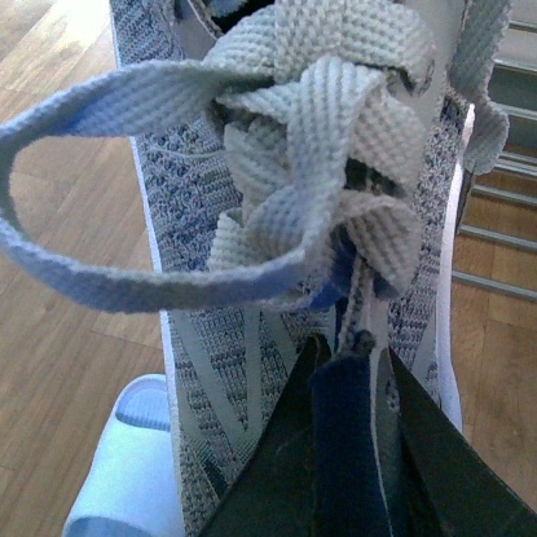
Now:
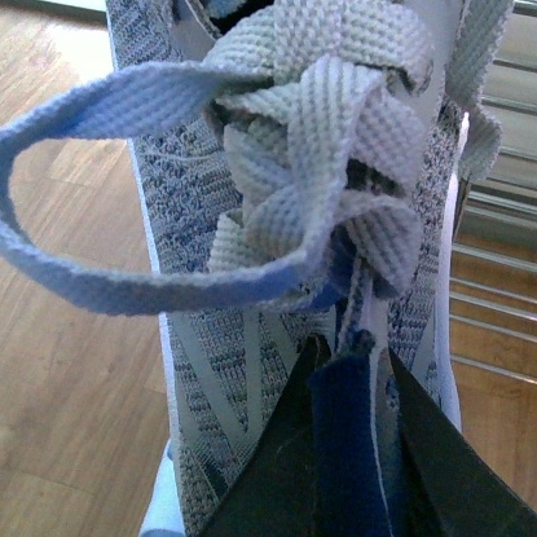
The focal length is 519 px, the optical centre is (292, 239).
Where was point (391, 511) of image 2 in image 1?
on the gripper
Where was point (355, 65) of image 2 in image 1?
moved
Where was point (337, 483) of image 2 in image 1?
on the gripper
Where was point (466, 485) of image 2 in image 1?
on the gripper
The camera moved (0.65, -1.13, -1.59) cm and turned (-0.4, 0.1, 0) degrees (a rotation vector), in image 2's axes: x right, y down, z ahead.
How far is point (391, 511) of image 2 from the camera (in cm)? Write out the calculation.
In image 1: it moves with the camera, so can't triangulate
Depth ≈ 6.6 cm
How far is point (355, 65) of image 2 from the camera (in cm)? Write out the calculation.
In image 1: it moved, so can't triangulate
Depth ≈ 6.7 cm
